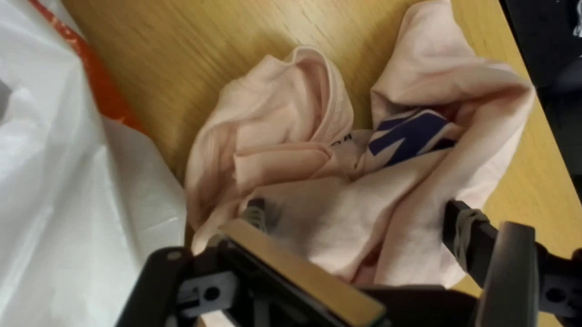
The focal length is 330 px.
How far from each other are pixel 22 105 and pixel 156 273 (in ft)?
0.243

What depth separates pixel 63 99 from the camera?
0.383 feet

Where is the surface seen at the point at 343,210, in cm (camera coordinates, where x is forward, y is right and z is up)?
(16.0, 2.4, -2.1)

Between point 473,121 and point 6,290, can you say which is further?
point 473,121

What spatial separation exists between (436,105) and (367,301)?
0.138 metres

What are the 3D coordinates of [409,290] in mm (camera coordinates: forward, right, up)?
(94, 33, -35)

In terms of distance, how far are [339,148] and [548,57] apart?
0.233 metres

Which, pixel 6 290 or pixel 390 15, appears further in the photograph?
pixel 390 15

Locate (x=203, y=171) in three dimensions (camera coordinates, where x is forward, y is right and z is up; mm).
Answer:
(174, -46, -3)

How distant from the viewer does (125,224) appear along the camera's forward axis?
0.132m

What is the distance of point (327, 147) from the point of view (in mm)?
181

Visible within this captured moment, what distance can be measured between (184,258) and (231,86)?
9.3 centimetres

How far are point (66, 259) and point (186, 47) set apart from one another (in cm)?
10.2

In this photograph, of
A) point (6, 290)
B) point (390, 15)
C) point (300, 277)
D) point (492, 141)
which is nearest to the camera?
point (300, 277)

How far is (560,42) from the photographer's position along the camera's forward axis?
287 mm

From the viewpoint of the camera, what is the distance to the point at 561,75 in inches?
12.36

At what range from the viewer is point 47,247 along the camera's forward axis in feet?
0.396

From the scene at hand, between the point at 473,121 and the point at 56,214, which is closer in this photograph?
the point at 56,214

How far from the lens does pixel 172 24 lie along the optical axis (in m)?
0.151

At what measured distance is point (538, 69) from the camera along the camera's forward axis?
0.293 meters

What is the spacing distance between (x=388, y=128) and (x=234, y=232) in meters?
0.112

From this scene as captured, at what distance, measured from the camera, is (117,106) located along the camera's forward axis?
0.148 m

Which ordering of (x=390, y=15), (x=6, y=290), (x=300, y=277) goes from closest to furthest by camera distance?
(x=300, y=277) → (x=6, y=290) → (x=390, y=15)
